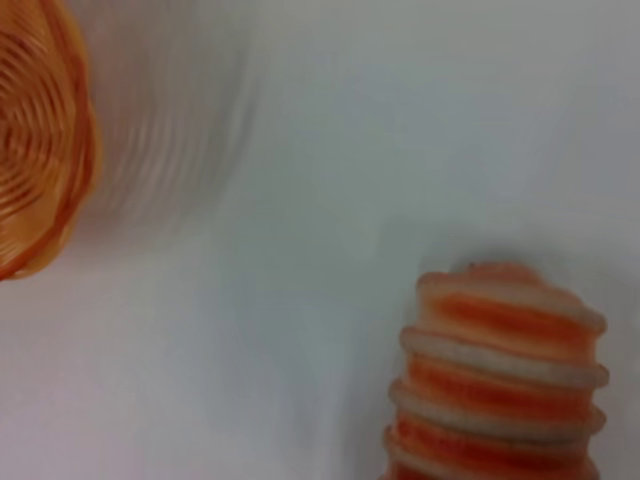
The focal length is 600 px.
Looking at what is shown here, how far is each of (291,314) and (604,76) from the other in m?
0.125

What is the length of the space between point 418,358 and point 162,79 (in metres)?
0.128

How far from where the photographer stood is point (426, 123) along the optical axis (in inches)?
7.81

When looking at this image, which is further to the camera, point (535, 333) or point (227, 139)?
point (227, 139)

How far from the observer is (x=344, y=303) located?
0.200 metres

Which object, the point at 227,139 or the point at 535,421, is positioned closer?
the point at 535,421

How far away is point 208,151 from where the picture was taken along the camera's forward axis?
0.208 m

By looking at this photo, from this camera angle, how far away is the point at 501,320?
6.44 inches

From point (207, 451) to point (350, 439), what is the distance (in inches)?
1.91

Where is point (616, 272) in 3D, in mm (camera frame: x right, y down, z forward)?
(90, 10, 190)

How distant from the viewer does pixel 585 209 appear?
0.629 ft

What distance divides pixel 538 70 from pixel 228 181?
0.352 feet

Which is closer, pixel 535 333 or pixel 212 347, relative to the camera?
pixel 535 333

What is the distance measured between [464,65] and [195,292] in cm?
11.7

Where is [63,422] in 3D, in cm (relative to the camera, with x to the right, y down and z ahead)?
(-9.2, 6.4, 21.5)

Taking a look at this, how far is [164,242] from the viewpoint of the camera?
0.209 metres

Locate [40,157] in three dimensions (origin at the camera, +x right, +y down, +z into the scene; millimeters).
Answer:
(-97, -28, 207)

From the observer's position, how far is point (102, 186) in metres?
0.215

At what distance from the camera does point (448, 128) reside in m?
0.198

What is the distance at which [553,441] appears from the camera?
15.8 cm

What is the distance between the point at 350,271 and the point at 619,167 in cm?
9.0
